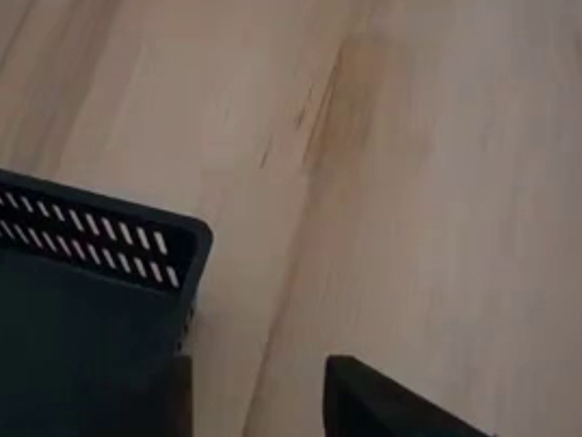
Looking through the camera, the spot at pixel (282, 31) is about 0.331m away.
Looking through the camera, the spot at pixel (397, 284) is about 0.275m away.
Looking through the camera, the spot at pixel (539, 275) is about 0.273m away.
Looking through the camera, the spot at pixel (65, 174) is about 0.307m away.
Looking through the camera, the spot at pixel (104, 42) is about 0.338m away.
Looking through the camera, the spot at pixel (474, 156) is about 0.296m away.
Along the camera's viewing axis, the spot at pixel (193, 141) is 0.309m out.
